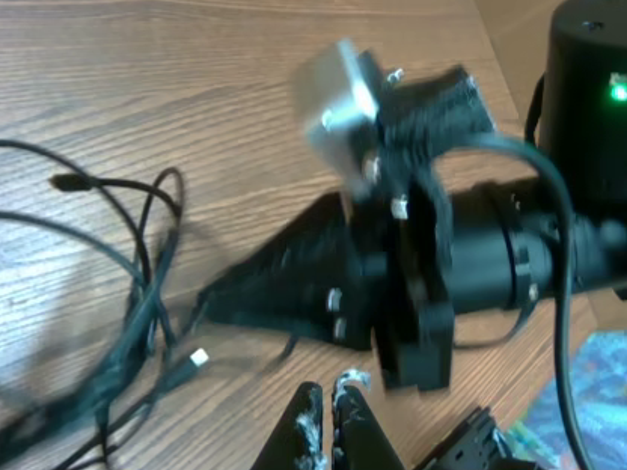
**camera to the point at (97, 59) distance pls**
46.5 centimeters

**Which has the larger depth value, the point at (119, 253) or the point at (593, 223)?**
the point at (119, 253)

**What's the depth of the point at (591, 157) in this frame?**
17.1 centimeters

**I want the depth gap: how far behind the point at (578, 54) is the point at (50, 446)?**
22.4 centimeters

